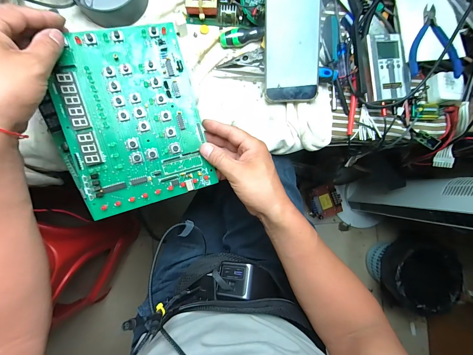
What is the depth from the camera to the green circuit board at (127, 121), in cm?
30.0
